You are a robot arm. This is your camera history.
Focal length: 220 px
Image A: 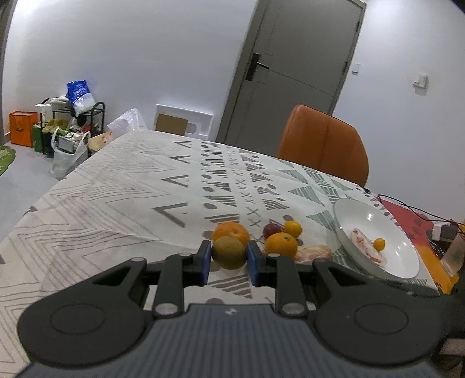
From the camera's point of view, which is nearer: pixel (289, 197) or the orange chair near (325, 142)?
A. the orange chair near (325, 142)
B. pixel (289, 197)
B. pixel (289, 197)
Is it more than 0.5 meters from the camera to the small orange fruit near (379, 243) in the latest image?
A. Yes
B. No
B. No
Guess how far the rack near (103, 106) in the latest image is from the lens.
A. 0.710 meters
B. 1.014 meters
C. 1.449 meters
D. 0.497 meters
C. 1.449 meters
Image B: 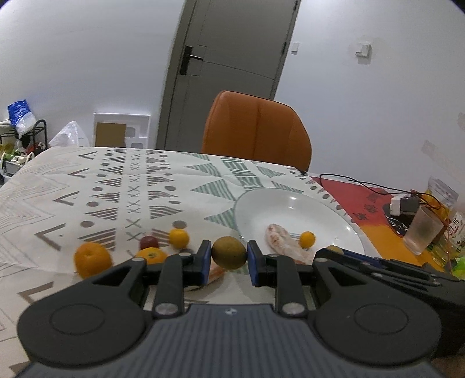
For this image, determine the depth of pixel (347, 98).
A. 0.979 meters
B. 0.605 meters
A. 0.979 meters
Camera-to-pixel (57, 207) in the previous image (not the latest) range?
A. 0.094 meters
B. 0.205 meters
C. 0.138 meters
B. 0.205 meters
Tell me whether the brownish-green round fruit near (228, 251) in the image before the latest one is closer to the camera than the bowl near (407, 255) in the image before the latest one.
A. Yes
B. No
A. Yes
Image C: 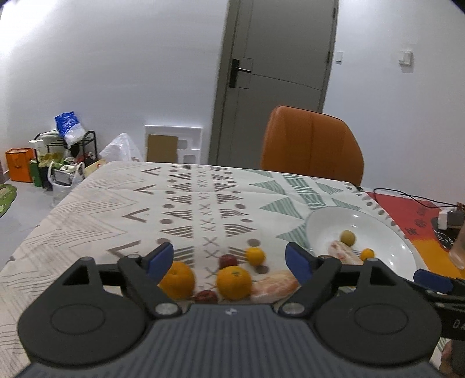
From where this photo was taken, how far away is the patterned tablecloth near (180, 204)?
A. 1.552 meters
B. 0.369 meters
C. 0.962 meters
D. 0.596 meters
B. 0.369 meters
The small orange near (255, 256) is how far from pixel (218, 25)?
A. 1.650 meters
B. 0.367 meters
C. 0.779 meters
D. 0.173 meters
A. 1.650 meters
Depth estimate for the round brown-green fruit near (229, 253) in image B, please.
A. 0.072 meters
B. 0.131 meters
B. 0.131 meters
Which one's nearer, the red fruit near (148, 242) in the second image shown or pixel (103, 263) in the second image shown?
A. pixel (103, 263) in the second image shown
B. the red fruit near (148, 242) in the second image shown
A. pixel (103, 263) in the second image shown
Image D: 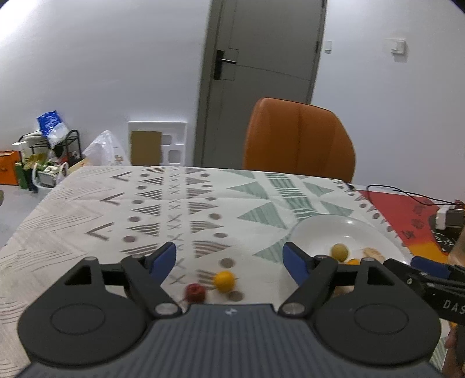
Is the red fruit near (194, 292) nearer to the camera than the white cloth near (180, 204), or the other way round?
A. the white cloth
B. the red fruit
B. the red fruit
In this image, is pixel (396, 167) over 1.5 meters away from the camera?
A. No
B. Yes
A. No
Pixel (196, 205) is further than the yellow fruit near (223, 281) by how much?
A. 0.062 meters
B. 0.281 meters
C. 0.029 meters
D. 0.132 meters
D. 0.132 meters
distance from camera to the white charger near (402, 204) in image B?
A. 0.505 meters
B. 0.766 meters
A. 0.505 meters
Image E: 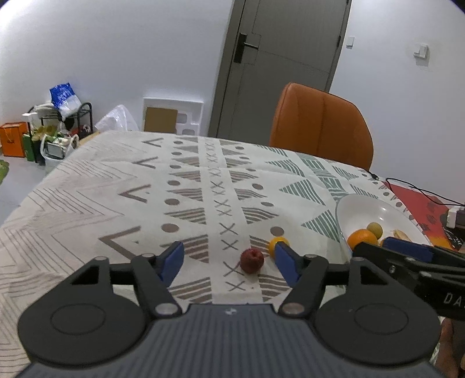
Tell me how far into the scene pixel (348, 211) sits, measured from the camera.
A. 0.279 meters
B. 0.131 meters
A. 0.279 meters
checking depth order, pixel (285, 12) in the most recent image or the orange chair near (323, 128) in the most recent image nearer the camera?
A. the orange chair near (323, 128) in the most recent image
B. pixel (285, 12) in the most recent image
A. the orange chair near (323, 128) in the most recent image
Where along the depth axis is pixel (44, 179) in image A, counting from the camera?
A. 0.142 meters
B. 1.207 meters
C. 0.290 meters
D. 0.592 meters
B. 1.207 meters
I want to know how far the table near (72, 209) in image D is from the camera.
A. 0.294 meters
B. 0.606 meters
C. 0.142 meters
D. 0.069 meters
A. 0.294 meters
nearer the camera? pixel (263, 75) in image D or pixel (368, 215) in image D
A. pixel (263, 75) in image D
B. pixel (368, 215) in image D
B. pixel (368, 215) in image D
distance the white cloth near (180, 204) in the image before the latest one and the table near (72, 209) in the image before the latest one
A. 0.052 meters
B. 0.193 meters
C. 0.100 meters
B. 0.193 meters
